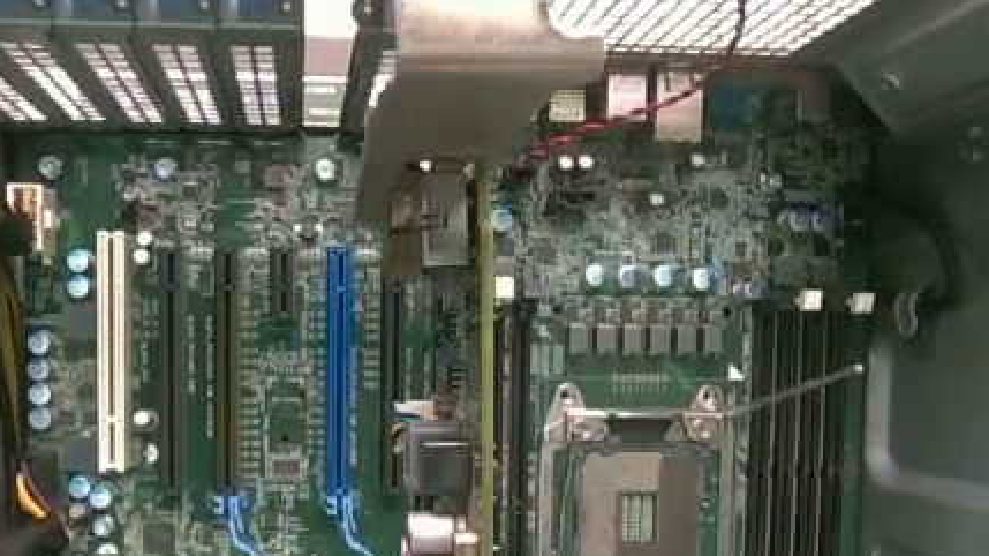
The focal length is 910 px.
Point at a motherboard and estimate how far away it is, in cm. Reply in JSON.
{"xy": [250, 379], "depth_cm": 34.0}
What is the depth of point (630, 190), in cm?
34.4
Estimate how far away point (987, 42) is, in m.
0.239
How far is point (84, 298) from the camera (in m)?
0.330
